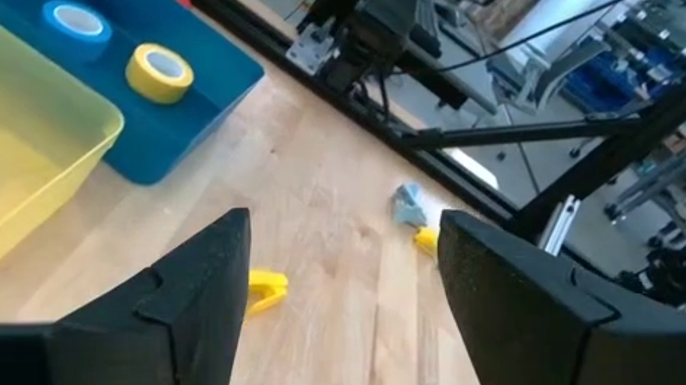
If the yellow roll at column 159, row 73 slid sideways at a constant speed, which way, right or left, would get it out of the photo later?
right
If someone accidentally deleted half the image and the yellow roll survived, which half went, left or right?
right
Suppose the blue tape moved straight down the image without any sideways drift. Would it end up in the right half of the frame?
no
